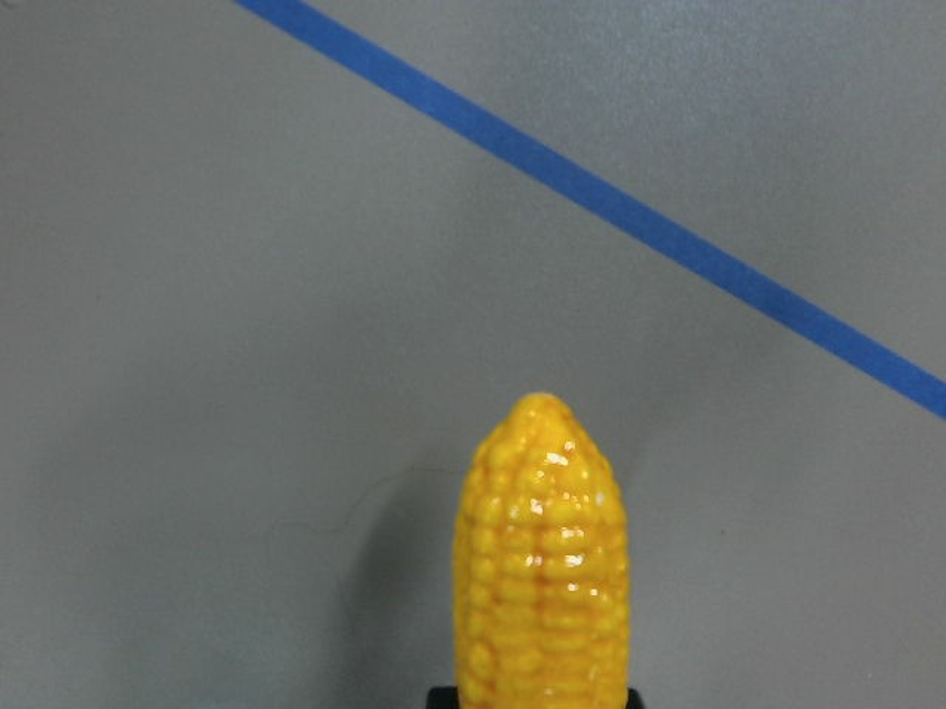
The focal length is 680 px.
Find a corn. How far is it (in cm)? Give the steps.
Pixel: (540, 539)
Edges: (454, 551), (625, 551)
Size in pixels = 625 - 454 = 171 px
True size ≈ 3.3 cm
Depth = focal length × true size / size in pixels = 680 × 3.3 / 171 = 13.1 cm
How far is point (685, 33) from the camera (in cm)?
20.4
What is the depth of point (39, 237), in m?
0.21
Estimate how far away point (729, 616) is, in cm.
22.7
